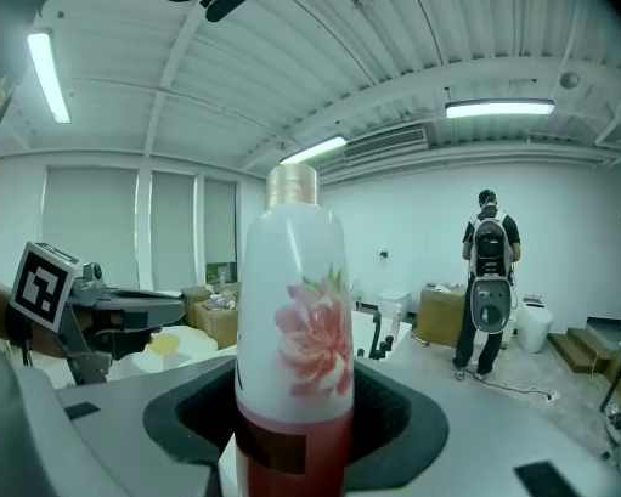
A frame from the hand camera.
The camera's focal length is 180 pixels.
Estimate the camera's range to the spot at pixel (148, 362).
a: 1.1 feet
b: 3.5 feet
c: 2.0 feet
d: 0.6 feet
=> b
Report the depth difference of the spot at pixel (434, 163) with respect to the spot at pixel (170, 137).
a: 2.3 feet
b: 3.3 feet
c: 1.6 feet
d: 4.8 feet
=> c
I want to know how far the spot at pixel (205, 242) is from the camera.
a: 16.9 feet
b: 6.5 feet
c: 10.5 feet
=> c
Give me the depth of the spot at pixel (147, 368).
a: 0.9 feet
b: 1.7 feet
c: 6.4 feet
d: 3.3 feet
=> d
Estimate the camera's range to the spot at pixel (173, 170).
a: 8.6 feet
b: 15.3 feet
c: 4.9 feet
d: 2.7 feet
=> a
Quick one: depth of the spot at pixel (412, 165)?
a: 9.7 feet
b: 4.6 feet
c: 2.2 feet
=> a
Checking: how far is the spot at pixel (205, 242) from the spot at pixel (173, 170)?
a: 4.7 feet
b: 1.6 feet
c: 2.8 feet
=> a
